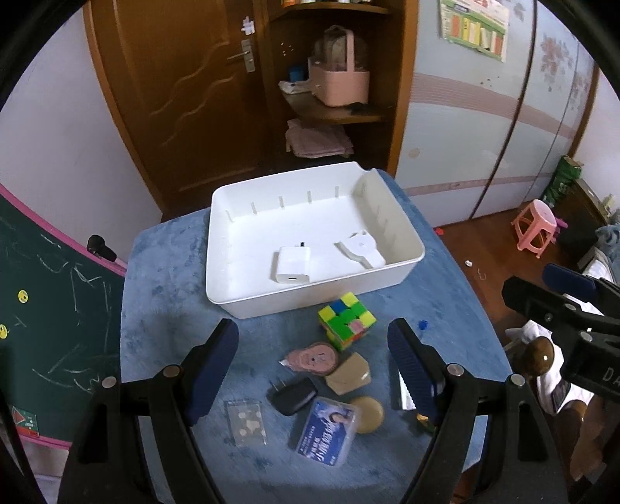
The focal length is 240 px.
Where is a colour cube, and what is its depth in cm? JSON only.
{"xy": [346, 324], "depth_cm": 29.2}
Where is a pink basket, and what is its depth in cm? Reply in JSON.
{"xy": [341, 83], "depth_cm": 65.9}
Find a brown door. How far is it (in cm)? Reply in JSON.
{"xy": [186, 97], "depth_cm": 88.0}
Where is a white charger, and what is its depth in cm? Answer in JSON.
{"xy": [293, 264], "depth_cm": 37.4}
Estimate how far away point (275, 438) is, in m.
0.253
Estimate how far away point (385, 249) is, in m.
0.417
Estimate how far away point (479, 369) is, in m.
0.278
